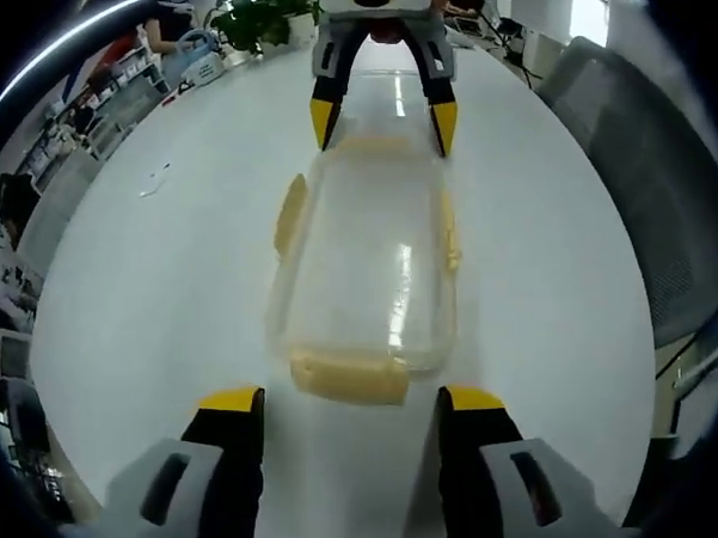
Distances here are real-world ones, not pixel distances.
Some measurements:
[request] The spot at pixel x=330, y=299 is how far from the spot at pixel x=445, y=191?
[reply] Around 118 mm.
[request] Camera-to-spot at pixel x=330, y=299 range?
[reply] Around 153 mm.
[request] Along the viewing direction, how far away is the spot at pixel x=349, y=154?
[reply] Around 213 mm.
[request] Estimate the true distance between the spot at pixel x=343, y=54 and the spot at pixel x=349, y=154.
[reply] Around 96 mm.
